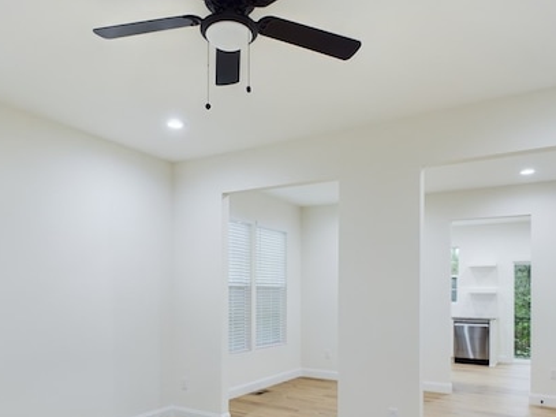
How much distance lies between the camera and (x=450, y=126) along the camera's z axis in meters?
4.02

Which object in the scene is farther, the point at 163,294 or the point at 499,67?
the point at 163,294

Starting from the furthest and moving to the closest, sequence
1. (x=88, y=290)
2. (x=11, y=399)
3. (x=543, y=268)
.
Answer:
(x=543, y=268) → (x=88, y=290) → (x=11, y=399)

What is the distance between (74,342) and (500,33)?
12.7ft

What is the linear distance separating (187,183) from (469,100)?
2.89m

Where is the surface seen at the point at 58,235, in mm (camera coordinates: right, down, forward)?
(-1872, 233, 4188)

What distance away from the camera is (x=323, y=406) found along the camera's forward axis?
5.91 metres

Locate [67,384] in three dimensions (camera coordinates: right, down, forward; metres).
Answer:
(-1.78, 1.49, 4.14)

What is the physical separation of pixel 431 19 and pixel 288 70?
92 cm

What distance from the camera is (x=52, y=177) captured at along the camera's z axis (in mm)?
4187

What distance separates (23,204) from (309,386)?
4.78m

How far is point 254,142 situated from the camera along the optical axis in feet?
15.9

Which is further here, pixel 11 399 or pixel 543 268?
pixel 543 268

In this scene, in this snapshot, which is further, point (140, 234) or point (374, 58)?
point (140, 234)

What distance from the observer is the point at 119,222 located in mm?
4808

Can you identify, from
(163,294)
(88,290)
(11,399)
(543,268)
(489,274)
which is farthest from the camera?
(489,274)

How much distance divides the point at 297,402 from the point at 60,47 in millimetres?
4826

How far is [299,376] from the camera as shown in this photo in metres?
7.83

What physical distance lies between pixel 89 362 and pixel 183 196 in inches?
76.7

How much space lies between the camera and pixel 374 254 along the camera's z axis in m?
4.22

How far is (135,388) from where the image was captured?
4.84 meters

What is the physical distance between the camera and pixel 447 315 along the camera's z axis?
686 cm

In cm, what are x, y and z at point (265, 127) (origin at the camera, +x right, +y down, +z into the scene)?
(-11, -70, 441)
